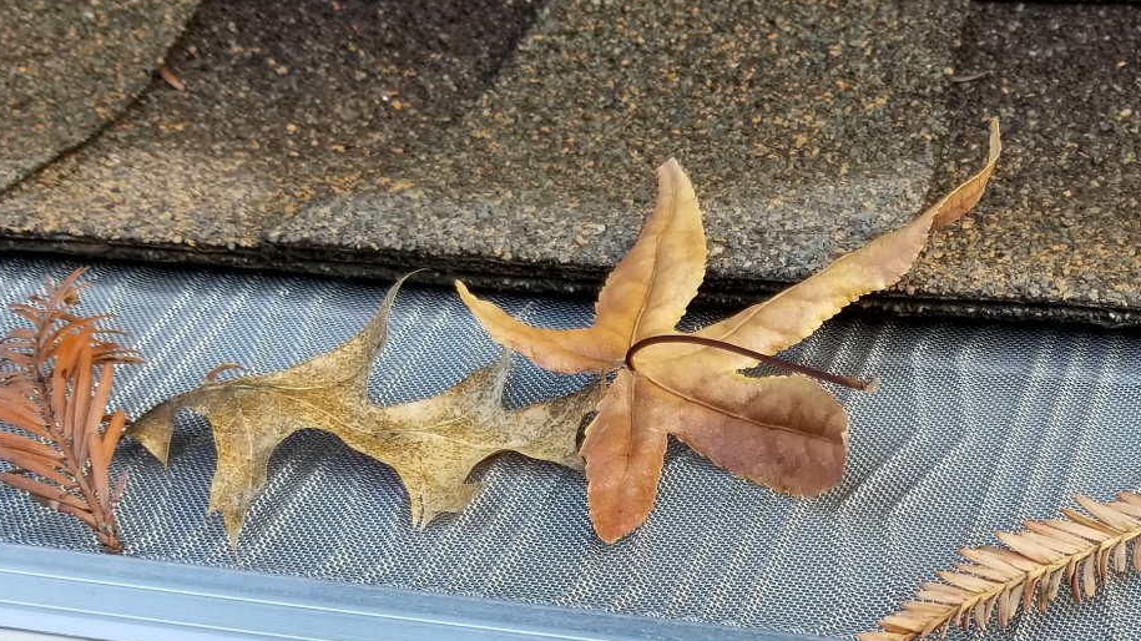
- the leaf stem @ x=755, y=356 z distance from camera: 20 inches
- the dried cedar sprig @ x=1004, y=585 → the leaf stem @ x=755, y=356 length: 3 inches
